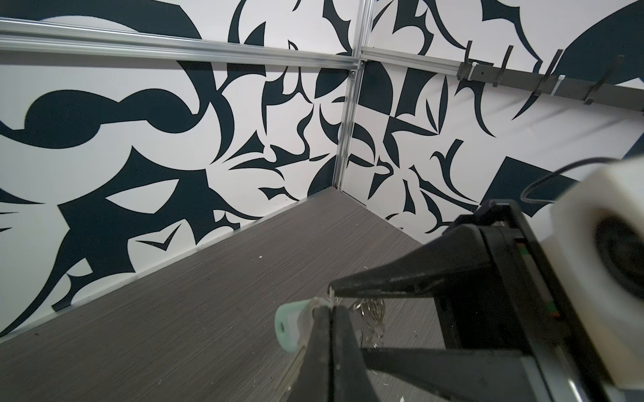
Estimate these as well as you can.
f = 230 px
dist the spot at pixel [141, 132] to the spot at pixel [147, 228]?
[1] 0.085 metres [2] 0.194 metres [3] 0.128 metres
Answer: 2
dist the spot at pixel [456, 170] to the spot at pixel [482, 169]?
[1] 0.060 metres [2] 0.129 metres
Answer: 1
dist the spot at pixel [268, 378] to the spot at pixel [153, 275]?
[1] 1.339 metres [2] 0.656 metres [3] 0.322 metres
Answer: 3
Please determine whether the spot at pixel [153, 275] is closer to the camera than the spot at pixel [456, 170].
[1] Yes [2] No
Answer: 1
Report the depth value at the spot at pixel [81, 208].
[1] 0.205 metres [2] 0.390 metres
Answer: 2
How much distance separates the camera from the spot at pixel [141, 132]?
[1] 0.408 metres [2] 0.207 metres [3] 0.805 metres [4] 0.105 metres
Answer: 1
